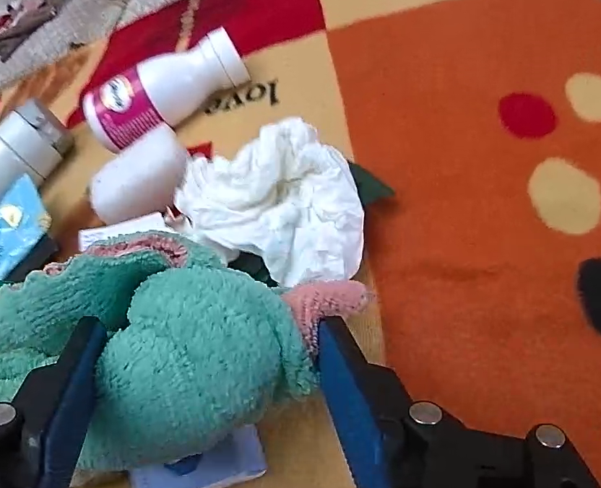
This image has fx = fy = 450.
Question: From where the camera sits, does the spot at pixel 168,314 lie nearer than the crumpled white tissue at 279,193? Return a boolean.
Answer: True

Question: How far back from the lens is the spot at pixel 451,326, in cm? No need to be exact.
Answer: Its depth is about 15 centimetres.

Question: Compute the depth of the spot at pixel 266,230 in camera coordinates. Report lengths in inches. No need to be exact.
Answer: It's about 6 inches away.

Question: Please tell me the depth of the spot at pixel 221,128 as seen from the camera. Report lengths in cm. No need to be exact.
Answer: Estimated at 27 centimetres.

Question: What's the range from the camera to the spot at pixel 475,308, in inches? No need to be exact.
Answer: The depth is 6 inches.

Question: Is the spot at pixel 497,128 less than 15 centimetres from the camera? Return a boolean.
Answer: False

